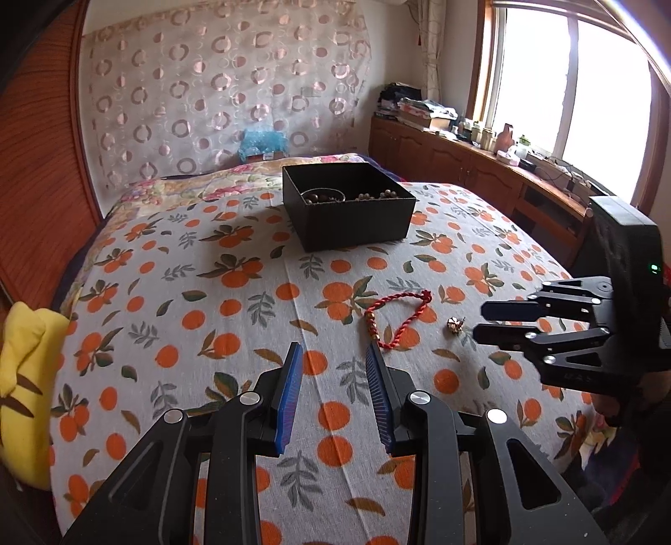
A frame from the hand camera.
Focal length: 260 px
Quick one: depth of the spot at x=478, y=85? Answer: ~1283 millimetres
Estimate the real-world distance between the spot at x=438, y=97 and the spot at x=285, y=192. Answer: ~2167 millimetres
Can you estimate how far the spot at x=464, y=346 is from the spot at x=179, y=99? Answer: ~2161 millimetres
Depth-wise, the spot at x=464, y=346 or the spot at x=179, y=99: which comes first? Answer: the spot at x=464, y=346
Distance from the spot at x=286, y=192 to the spot at x=176, y=391? Answer: ~257 millimetres
How much farther off is the spot at x=438, y=97 than the spot at x=286, y=192? Answer: ~1304 millimetres
